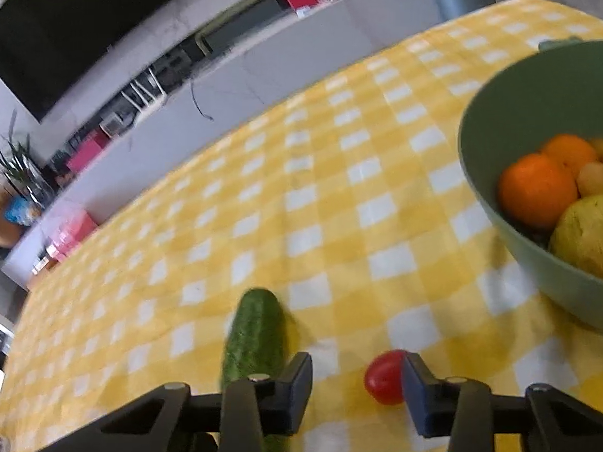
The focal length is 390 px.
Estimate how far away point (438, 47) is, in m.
0.432
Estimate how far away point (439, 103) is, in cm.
34.7
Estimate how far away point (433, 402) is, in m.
0.091
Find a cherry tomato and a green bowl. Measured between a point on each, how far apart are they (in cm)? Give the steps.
Cherry tomato: pixel (385, 377), depth ≈ 18.9 cm
Green bowl: pixel (497, 93), depth ≈ 20.1 cm
Gap in the image plane ≈ 17.1 cm
Depth gap = 20.1 - 18.9 = 1.2 cm
Distance = √(gap in the image plane² + depth gap²) = √(17.1² + 1.2²) = 17.1 cm
